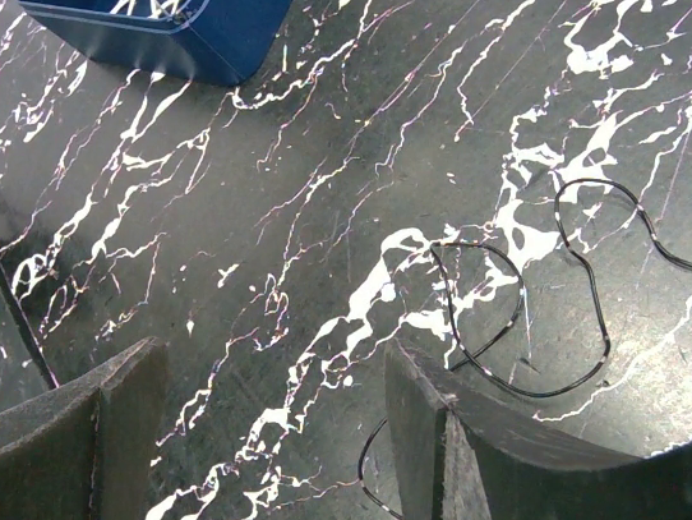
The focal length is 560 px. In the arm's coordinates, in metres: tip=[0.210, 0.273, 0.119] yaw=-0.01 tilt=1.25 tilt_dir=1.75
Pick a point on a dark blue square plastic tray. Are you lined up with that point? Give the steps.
Dark blue square plastic tray: pixel (203, 45)
Where the gripper would land, going straight down: (402, 393)
Error right in the image ≈ -0.082 m
Error up in the image ≈ 0.184 m
Image right, in the arm's axes = (cos(yaw), sin(yaw)) = (cos(-0.01), sin(-0.01)) = (1.000, -0.010)
Image up, in the arm's axes = (-sin(yaw), cos(yaw)) = (0.010, 1.000)
Move = error right · image right + error up · image up = -0.082 · (1.000, -0.010) + 0.184 · (0.010, 1.000) = (-0.080, 0.185) m
New position = tip + move = (0.210, 0.273) + (-0.080, 0.185) = (0.130, 0.458) m
Length of the move = √((-0.080)² + 0.185²) = 0.202 m
Lined up (within 0.02 m)? 0.202 ≥ 0.02, so no
